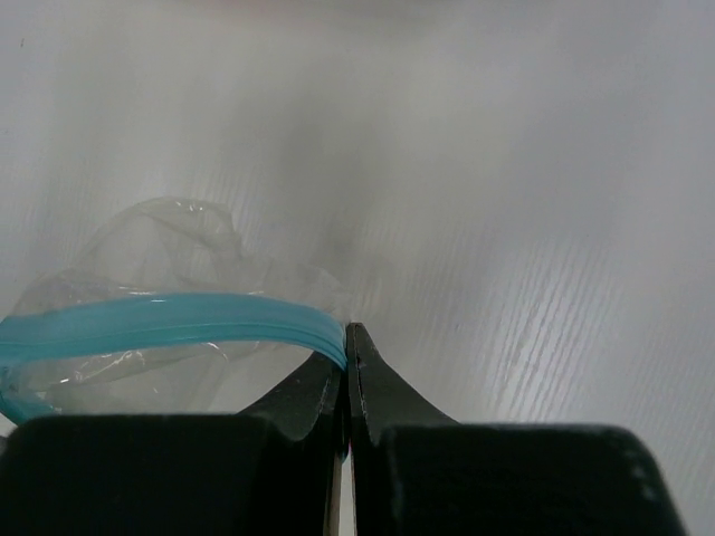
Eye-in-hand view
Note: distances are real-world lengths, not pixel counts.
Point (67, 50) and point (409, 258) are 26.5 centimeters apart.
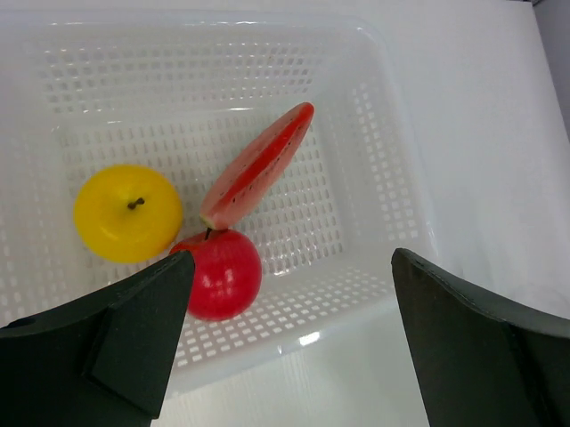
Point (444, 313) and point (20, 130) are 31.3 centimeters apart.
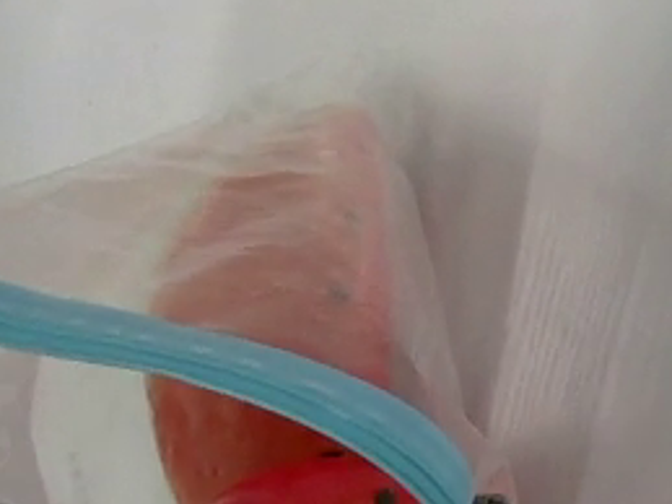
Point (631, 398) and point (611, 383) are 0.7 centimeters apart.
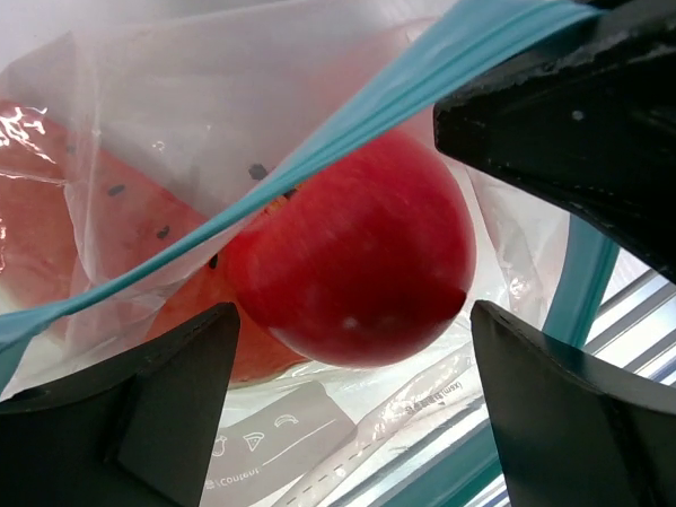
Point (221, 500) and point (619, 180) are 23.8 centimeters apart.
